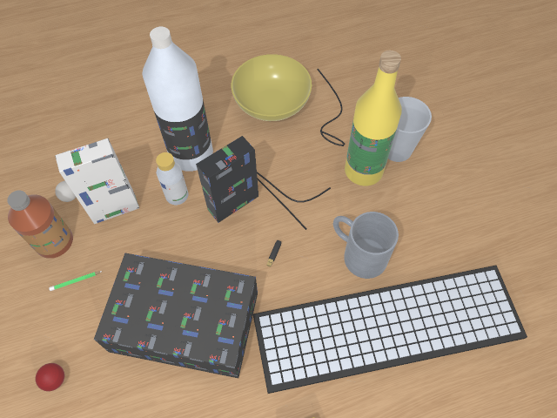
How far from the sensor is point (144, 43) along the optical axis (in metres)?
1.225

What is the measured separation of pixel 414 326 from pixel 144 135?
640 millimetres

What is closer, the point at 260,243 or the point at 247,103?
the point at 260,243

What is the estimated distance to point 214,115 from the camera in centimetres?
112.6

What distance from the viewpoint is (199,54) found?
120.9 cm

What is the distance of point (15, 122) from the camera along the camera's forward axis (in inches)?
44.14

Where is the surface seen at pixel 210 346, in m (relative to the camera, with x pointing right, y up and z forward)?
(-0.103, -0.206, 0.813)

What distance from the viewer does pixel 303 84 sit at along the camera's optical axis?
1.128 m

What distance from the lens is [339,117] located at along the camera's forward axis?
1.121 m

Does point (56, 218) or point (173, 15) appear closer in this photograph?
point (56, 218)

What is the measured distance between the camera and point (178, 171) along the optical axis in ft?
3.128

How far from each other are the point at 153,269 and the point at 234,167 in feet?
0.694

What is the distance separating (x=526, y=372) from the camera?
87.0cm

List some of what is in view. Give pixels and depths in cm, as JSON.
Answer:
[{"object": "bowl", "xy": [271, 87], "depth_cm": 115.5}, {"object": "keyboard", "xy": [385, 328], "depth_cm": 88.9}]

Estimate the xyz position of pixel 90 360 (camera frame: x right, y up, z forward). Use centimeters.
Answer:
(-30.9, -24.7, 88.5)

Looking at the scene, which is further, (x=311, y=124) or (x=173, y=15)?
(x=173, y=15)

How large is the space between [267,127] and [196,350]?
0.493 meters

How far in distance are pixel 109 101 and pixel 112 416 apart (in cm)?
63.7
